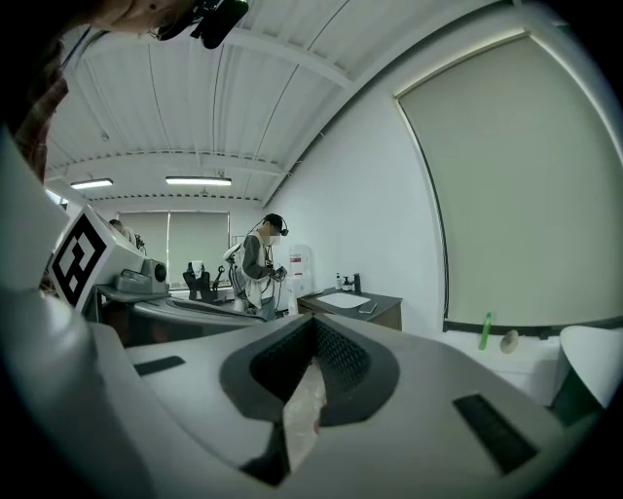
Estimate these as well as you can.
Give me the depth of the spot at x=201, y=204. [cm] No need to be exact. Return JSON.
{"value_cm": 359}

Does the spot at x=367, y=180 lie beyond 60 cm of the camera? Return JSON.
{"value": true}

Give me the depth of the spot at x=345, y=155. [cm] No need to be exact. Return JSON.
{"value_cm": 148}

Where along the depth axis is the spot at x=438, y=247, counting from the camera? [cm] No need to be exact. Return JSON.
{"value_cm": 82}

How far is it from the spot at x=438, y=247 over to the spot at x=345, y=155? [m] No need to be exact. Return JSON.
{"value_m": 1.31}

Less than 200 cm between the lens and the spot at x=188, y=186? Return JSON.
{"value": false}

